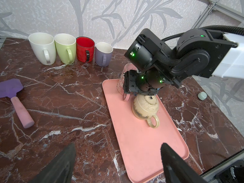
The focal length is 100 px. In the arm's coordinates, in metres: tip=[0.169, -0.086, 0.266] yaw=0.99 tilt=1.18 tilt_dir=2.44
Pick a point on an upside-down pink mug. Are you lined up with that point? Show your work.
Upside-down pink mug: pixel (120, 79)
Going straight down, the gripper lands at: (91, 172)
Offset right in the picture ≈ 0.070 m
Offset up in the picture ≈ 0.302 m
Picture right, in the arm's axes = (cos(yaw), sin(yaw)) = (cos(0.99), sin(0.99)) = (0.549, 0.836)
Picture up, in the arm's axes = (-sin(yaw), cos(yaw)) = (-0.836, 0.549)
Move = offset right × picture right + offset up × picture up = 0.070 × (0.549, 0.836) + 0.302 × (-0.836, 0.549) = (-0.214, 0.224) m
Goal = tip + move = (0.169, -0.086) + (-0.214, 0.224) = (-0.045, 0.138) m
Length of the move = √((-0.214)² + 0.224²) = 0.310 m
Lined up (within 0.02 m)? 0.310 ≥ 0.02, so no
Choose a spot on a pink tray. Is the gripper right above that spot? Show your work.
Pink tray: pixel (144, 150)
Going straight down, the gripper lands at: (91, 172)
Offset right in the picture ≈ 0.174 m
Offset up in the picture ≈ 0.058 m
Picture right, in the arm's axes = (cos(yaw), sin(yaw)) = (cos(0.99), sin(0.99)) = (0.549, 0.836)
Picture up, in the arm's axes = (-sin(yaw), cos(yaw)) = (-0.836, 0.549)
Move = offset right × picture right + offset up × picture up = 0.174 × (0.549, 0.836) + 0.058 × (-0.836, 0.549) = (0.047, 0.177) m
Goal = tip + move = (0.169, -0.086) + (0.047, 0.177) = (0.216, 0.091) m
Length of the move = √(0.047² + 0.177²) = 0.183 m
Lined up (within 0.02 m)? 0.183 ≥ 0.02, so no
